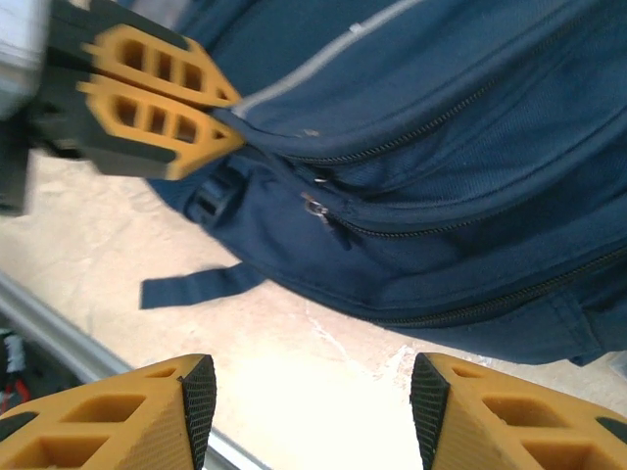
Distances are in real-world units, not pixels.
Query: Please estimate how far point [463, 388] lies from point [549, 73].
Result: 117 millimetres.
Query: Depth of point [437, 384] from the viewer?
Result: 77 millimetres.
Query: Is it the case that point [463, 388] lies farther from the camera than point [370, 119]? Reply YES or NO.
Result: NO.
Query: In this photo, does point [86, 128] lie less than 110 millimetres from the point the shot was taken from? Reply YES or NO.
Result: NO.
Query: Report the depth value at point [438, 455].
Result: 78 millimetres.
